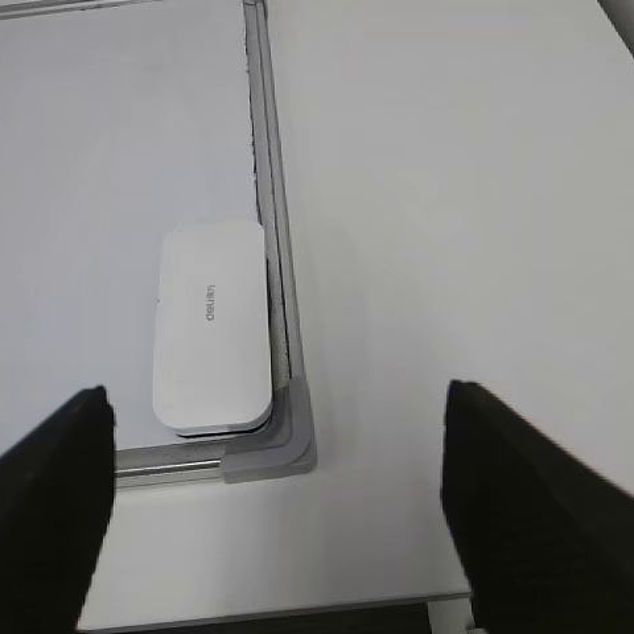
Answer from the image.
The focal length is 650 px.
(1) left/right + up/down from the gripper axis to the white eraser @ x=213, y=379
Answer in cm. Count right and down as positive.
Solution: [-2.8, 9.9]
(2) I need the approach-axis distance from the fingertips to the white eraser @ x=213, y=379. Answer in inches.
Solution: 6.9
